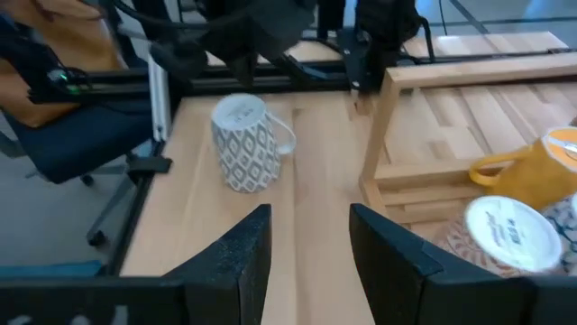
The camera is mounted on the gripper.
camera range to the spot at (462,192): 36.8 cm
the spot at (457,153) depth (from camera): 41.7 cm
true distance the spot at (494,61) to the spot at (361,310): 27.0 cm
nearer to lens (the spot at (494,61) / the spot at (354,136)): the spot at (494,61)
